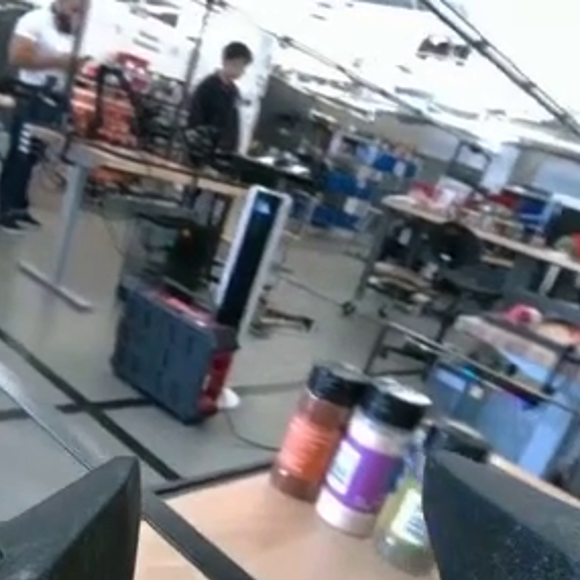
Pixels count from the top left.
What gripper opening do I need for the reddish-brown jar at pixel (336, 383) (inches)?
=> Roughly 1.6 in
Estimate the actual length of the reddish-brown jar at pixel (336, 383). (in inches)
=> Roughly 4.2 in
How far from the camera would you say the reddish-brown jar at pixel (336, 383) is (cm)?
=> Roughly 48.0 cm
